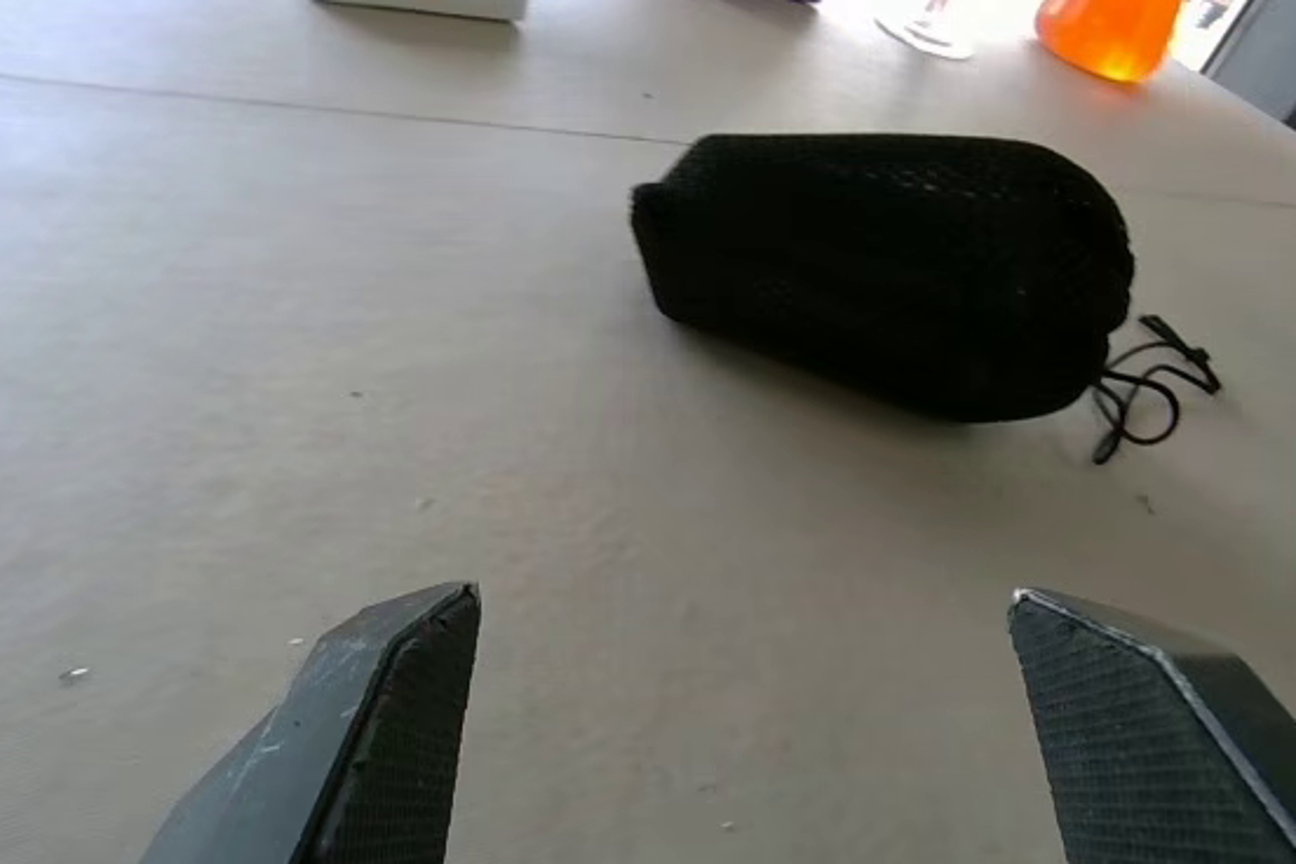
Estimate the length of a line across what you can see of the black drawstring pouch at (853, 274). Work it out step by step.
Real span ≈ 11.9 cm
Edges: (646, 267), (1130, 285)
Span in the image = √((1130 − 646)² + (285 − 267)²) = 484 px
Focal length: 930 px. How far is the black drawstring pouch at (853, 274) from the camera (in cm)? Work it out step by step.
Depth = focal length × real span / span in the image = 930 × 11.9 / 484 = 22.9 cm
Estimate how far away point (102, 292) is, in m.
0.195
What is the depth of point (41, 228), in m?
0.203
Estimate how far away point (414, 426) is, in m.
0.194
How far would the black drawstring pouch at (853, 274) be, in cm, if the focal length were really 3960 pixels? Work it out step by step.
Depth = focal length × real span / span in the image = 3960 × 11.9 / 484 = 97.4 cm
